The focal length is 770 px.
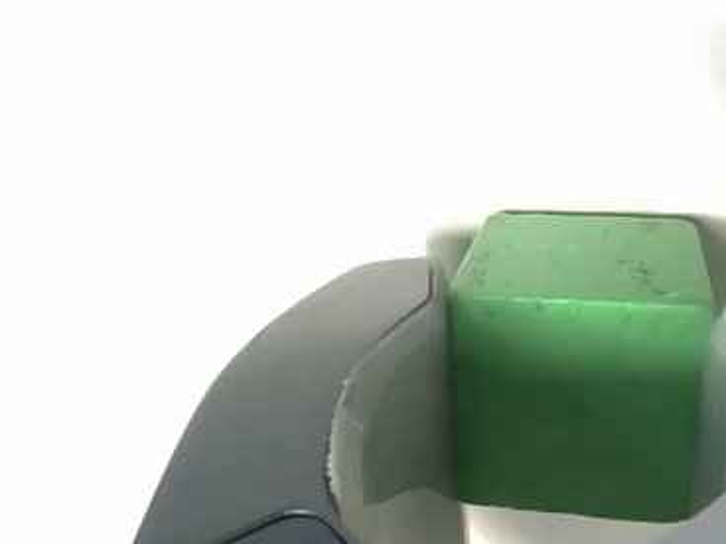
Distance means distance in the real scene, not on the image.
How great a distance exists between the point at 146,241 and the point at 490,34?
0.09m

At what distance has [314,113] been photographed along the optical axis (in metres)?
0.16

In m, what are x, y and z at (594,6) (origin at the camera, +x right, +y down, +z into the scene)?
(0.041, -0.047, 0.136)

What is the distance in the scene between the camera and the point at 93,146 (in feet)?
0.59

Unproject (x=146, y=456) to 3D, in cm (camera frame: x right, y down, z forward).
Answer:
(-5.8, 5.0, 21.3)

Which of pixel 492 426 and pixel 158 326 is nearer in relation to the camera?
pixel 492 426

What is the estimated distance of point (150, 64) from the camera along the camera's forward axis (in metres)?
0.17

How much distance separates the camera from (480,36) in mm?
144

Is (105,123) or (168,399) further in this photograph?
(168,399)

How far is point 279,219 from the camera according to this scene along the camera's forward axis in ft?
0.56

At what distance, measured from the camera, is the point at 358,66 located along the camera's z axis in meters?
0.15

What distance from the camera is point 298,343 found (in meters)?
0.10

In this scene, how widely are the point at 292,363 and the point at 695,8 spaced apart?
3.67 inches

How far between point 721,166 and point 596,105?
1.01 inches

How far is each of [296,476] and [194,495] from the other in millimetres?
11

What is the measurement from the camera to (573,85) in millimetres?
142

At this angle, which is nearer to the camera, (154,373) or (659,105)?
(659,105)

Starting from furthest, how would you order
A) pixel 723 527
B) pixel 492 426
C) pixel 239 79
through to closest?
1. pixel 239 79
2. pixel 492 426
3. pixel 723 527

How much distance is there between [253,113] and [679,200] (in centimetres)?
8.7

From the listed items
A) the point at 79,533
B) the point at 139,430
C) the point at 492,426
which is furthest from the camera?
the point at 79,533

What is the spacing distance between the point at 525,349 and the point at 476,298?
0.41 inches

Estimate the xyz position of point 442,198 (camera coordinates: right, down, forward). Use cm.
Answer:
(1.7, -1.5, 15.8)

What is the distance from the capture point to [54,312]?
204mm
